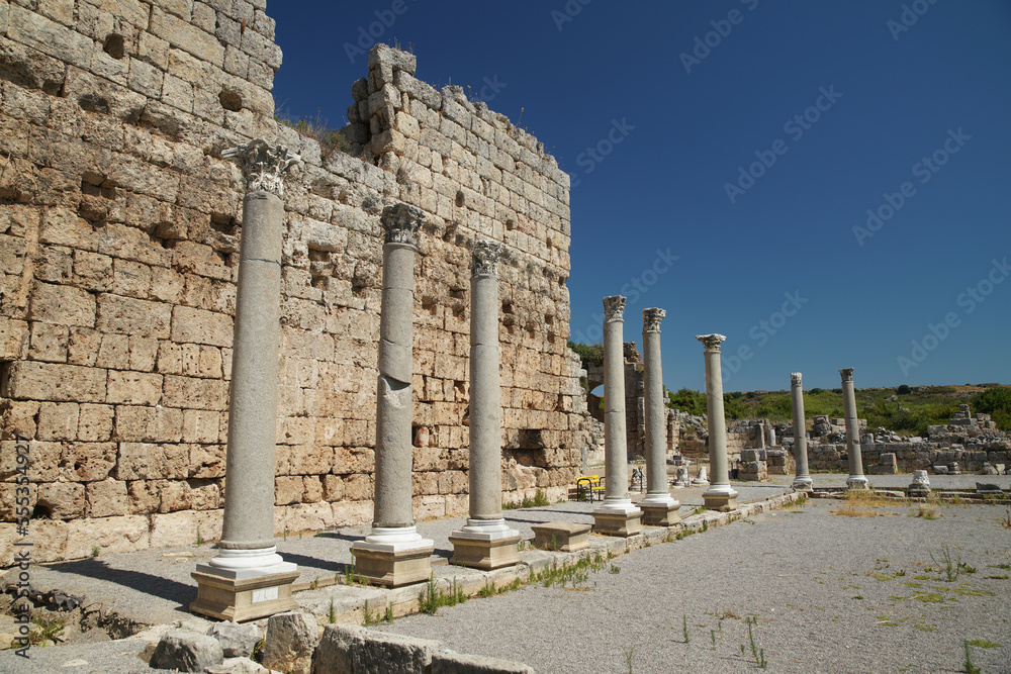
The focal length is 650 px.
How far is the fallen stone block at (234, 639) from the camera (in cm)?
452.3
